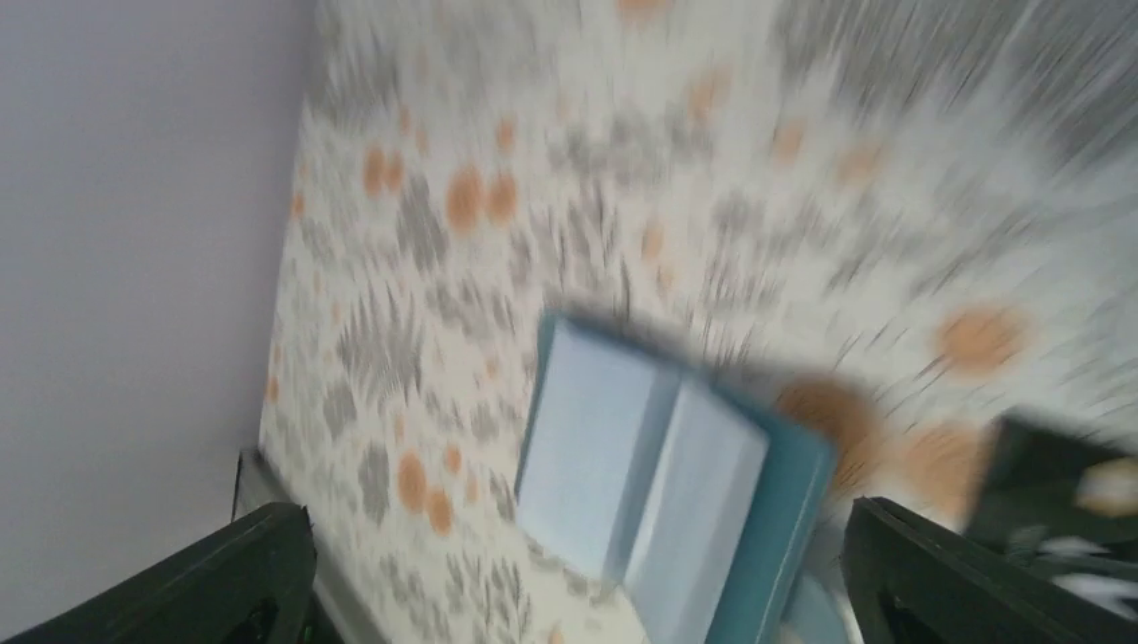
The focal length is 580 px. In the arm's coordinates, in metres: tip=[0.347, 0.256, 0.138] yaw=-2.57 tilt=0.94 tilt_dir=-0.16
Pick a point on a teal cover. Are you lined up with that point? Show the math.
Teal cover: at (796, 475)
Spot straight below the gripper: (878, 466)
Error right in the picture ~ -0.014 m
Error up in the picture ~ -0.002 m
Picture right, in the arm's axes = (cos(yaw), sin(yaw)) = (cos(-2.57), sin(-2.57)) = (-0.841, -0.541)
Picture up, in the arm's axes = (-sin(yaw), cos(yaw)) = (0.541, -0.841)
Move = error right * picture right + error up * picture up = -0.014 * (-0.841, -0.541) + (-0.002) * (0.541, -0.841) = (0.011, 0.009) m
Target = tip + move = (0.347, 0.256) + (0.011, 0.009) = (0.358, 0.265) m
Length of the move = sqrt(0.011**2 + 0.009**2) = 0.014 m
Lined up (within 0.02 m)? 0.014 < 0.02, so yes
